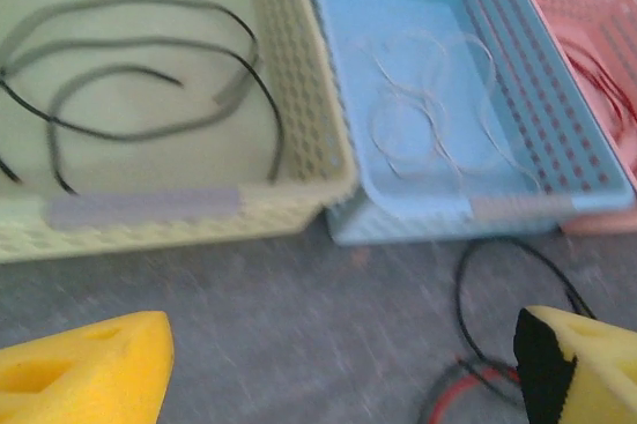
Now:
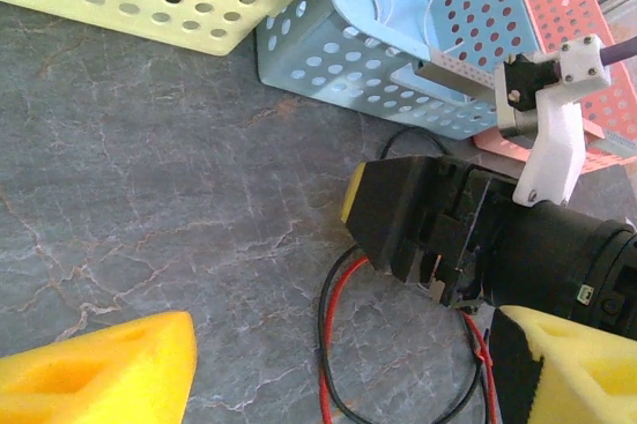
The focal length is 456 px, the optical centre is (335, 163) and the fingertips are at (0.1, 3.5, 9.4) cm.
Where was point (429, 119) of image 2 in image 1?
[501, 230]
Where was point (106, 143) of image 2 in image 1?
[218, 340]
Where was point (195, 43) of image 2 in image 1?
[273, 232]
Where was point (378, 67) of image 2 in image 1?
[429, 224]
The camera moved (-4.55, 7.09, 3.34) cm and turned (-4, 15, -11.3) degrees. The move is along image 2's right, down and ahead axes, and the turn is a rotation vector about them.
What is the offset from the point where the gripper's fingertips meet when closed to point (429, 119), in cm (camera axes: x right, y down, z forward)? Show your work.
Match in image 1: (501, 230)
Lens distortion: small
Without the rotation = (501, 230) rotated by (4, -15, 11.3) degrees = (363, 213)
Disparity in y = 213 - 119 = 94 px
Pixels from centre = 213 - 163 = 50 px
Depth = (focal length * move down - pixels from centre * move ahead) / disparity = (456 * 7.09 - 50 * 3.34) / 94 = (3233.04 - 167) / 94 = 3066.04 / 94 = 32.6 cm
Right of the camera = (x - centre x) * depth / focal length = (429 - 335) * 32.6 / 456 = 6.7 cm
Down from the camera = (y - centre y) * depth / focal length = (119 - 163) * 32.6 / 456 = -3.1 cm
From the fingertips = (right, down, depth) - fingertips = (6.7, -3.1, 32.6) - (0.1, 3.5, 9.4) = (6.6, -6.6, 23.2) cm
Between the fingers? no
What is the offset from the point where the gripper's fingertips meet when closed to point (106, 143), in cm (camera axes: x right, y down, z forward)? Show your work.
Match in image 1: (218, 340)
Lens distortion: small
Without the rotation = (218, 340) rotated by (4, -15, 11.3) degrees = (49, 282)
Disparity in y = 282 - 143 = 139 px
Pixels from centre = 282 - 163 = 119 px
Depth = (focal length * move down - pixels from centre * move ahead) / disparity = (456 * 7.09 - 119 * 3.34) / 139 = (3233.04 - 397.46) / 139 = 2835.58 / 139 = 20.4 cm
Right of the camera = (x - centre x) * depth / focal length = (106 - 335) * 20.4 / 456 = -10.2 cm
Down from the camera = (y - centre y) * depth / focal length = (143 - 163) * 20.4 / 456 = -0.9 cm
From the fingertips = (right, down, depth) - fingertips = (-10.2, -0.9, 20.4) - (0.1, 3.5, 9.4) = (-10.3, -4.4, 11.0) cm
Between the fingers? no
